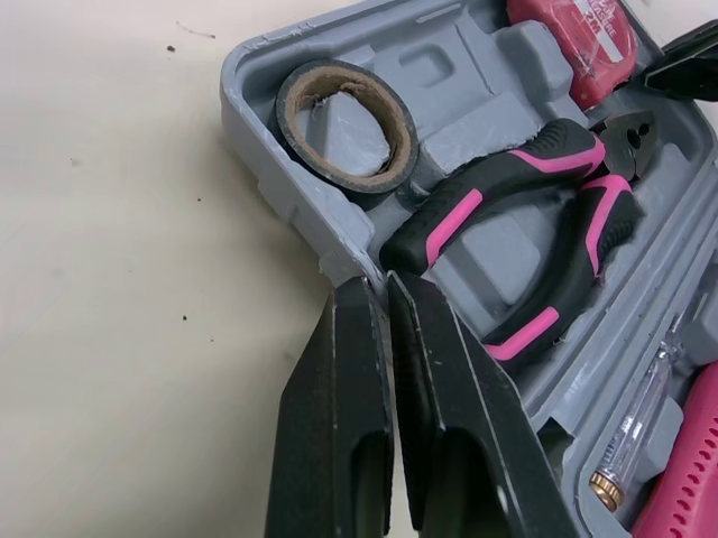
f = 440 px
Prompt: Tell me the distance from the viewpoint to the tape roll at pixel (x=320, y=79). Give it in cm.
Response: It's 11.5 cm away.

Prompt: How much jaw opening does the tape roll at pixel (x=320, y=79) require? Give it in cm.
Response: I'd put it at 4.0 cm.

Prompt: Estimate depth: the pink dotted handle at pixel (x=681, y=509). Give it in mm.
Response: The depth is 119 mm.

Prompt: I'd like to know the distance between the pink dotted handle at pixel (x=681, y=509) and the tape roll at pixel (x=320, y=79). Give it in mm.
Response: 153 mm or so.

